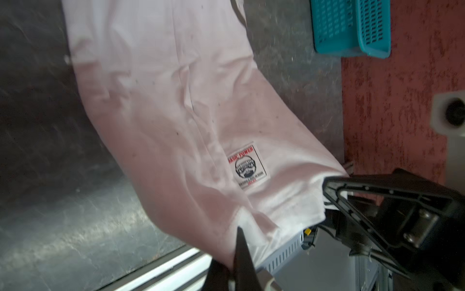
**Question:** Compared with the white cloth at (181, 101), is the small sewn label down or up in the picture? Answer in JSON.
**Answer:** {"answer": "down"}

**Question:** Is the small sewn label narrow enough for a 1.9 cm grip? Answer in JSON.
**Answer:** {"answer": false}

